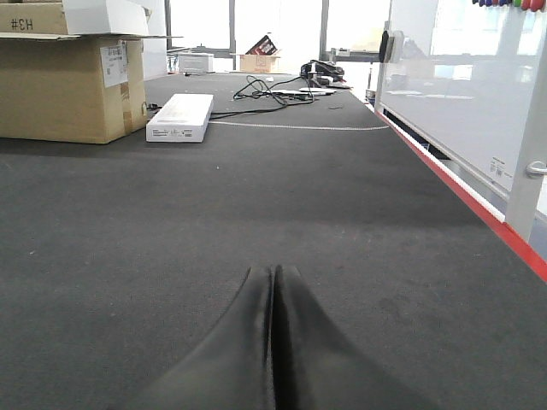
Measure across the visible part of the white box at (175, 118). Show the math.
Actual size ≈ 14.4 cm
Endpoints: (153, 118), (208, 118)
Size in the image = 208 - 153 = 55 px
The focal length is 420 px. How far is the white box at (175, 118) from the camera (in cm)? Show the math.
Distance from the camera = focal length * actual size / size in the image = 420 * 14.4 / 55 = 110.0 cm
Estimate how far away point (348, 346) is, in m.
0.08
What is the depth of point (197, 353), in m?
0.07
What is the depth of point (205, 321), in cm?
40.1
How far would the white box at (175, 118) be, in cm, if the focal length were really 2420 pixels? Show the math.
Distance from the camera = focal length * actual size / size in the image = 2420 * 14.4 / 55 = 633.6 cm
